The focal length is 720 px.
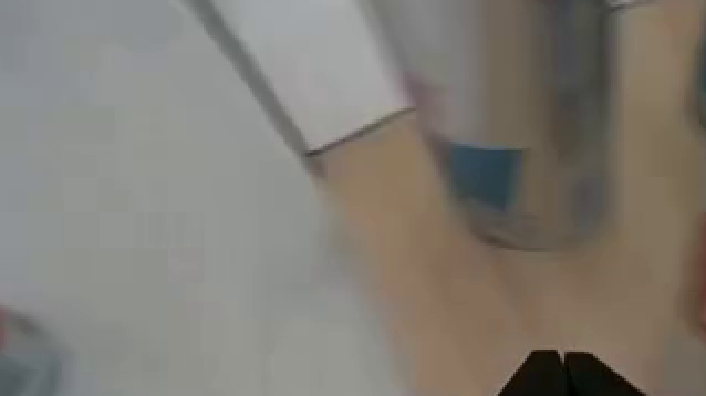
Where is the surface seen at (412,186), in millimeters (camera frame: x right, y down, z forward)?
(21, -4, 240)

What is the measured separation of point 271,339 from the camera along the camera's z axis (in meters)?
0.28

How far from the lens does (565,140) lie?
0.527 ft

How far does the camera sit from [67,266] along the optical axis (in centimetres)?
33.0

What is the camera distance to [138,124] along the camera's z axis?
14.12 inches

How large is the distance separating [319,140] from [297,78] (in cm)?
3.8

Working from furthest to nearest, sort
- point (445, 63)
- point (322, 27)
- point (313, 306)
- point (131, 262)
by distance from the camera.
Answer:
point (322, 27) → point (131, 262) → point (313, 306) → point (445, 63)

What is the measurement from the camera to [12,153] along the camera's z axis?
374mm

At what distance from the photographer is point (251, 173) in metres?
0.33

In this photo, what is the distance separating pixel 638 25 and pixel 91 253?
0.24 m

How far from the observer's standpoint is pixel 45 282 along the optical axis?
12.98 inches

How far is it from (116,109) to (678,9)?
25.7 centimetres

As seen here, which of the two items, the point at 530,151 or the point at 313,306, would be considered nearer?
the point at 530,151

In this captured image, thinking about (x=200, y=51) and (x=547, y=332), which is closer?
(x=547, y=332)

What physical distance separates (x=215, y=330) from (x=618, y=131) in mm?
171

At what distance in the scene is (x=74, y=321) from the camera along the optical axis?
315 millimetres

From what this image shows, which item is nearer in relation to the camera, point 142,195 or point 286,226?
point 286,226

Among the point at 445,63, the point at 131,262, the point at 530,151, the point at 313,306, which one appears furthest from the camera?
the point at 131,262

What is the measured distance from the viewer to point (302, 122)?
0.33 m

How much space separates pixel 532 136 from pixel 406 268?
0.269ft

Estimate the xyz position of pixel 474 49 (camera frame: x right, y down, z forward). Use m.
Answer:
(0.023, -0.028, 0.135)

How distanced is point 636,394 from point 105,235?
28.7 centimetres

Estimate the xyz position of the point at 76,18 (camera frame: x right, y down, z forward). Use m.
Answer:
(-0.137, -0.090, 0.408)
